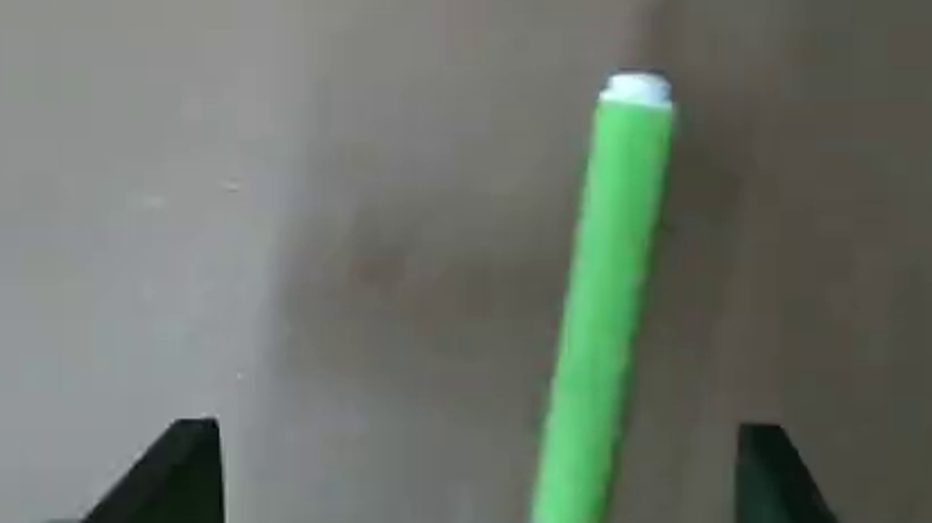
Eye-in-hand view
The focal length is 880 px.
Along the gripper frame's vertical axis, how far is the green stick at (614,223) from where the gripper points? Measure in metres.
up 0.035
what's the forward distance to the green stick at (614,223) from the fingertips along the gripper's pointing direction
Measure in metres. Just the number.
0.016
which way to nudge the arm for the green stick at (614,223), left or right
right
